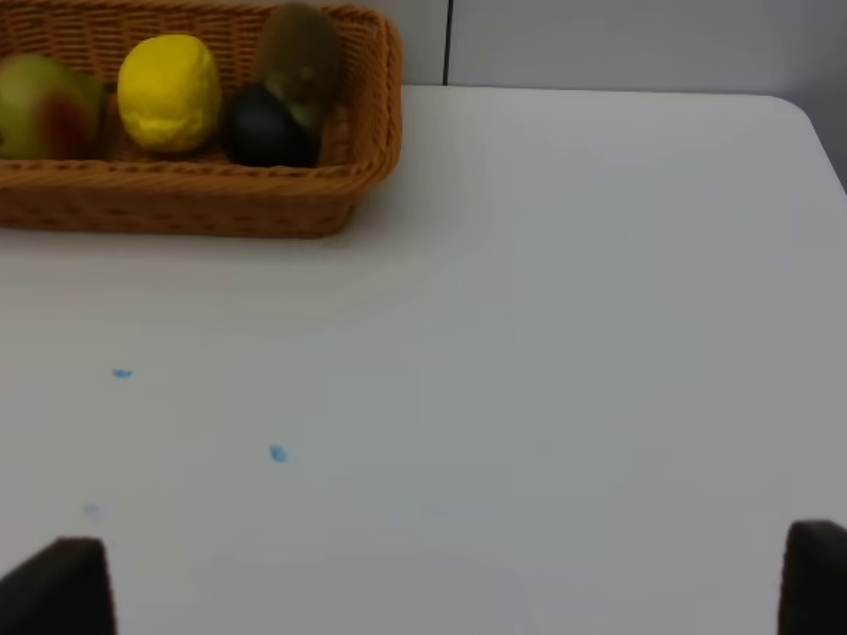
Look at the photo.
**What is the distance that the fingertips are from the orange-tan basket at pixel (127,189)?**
Roughly 42 cm.

